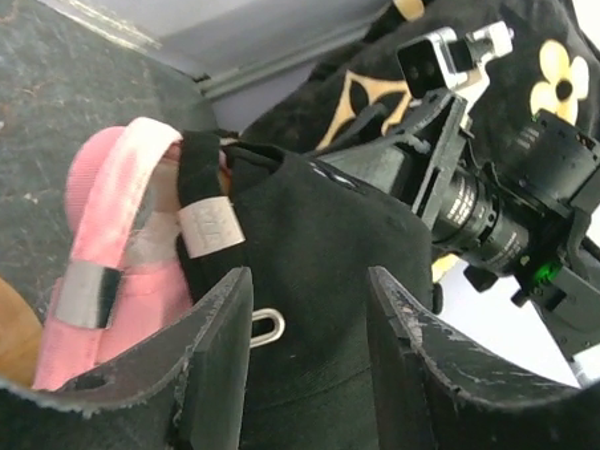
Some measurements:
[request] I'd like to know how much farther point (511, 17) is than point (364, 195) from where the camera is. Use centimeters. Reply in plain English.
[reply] I'd say 39.6 cm.
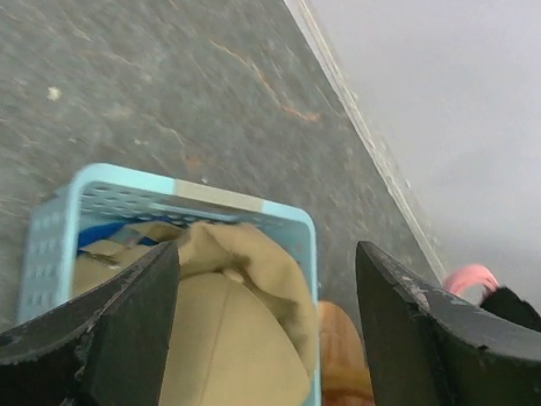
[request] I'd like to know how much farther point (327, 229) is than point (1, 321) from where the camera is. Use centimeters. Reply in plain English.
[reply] I'd say 26.7 cm.
